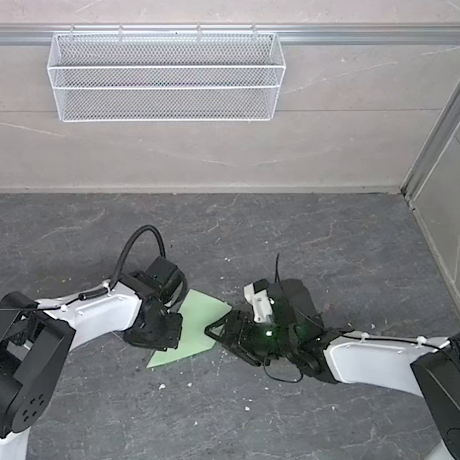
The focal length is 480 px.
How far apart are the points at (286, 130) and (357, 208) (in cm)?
27.5
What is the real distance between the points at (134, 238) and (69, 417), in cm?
35.7
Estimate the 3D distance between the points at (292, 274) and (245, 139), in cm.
33.5
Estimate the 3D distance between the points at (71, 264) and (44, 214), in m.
0.181
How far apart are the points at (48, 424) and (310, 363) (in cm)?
47.4
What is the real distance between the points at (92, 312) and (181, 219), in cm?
61.2
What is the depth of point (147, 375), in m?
0.920
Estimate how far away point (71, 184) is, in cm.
126.8
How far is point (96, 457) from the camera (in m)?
0.828
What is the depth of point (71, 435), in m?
0.850
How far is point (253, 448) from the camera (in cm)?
83.7
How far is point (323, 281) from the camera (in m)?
1.066
